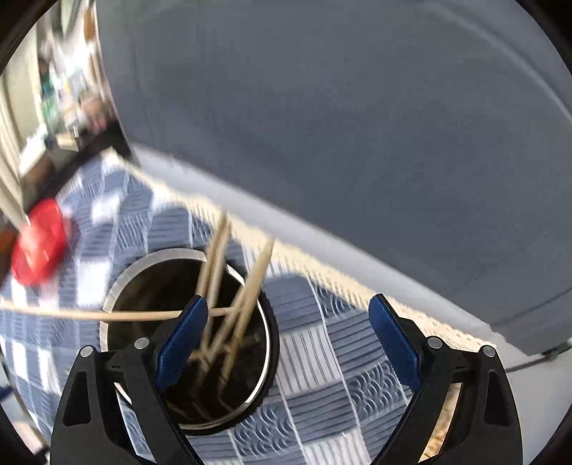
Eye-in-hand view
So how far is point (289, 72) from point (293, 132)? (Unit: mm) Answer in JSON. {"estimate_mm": 66}
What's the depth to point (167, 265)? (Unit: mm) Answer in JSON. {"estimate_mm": 118}
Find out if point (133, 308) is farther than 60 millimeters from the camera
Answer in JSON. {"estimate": true}
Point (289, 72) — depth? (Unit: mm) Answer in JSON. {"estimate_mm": 158}
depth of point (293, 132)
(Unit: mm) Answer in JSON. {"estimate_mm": 212}
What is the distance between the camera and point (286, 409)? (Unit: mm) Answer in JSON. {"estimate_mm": 197}
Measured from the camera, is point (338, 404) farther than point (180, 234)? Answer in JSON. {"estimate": false}
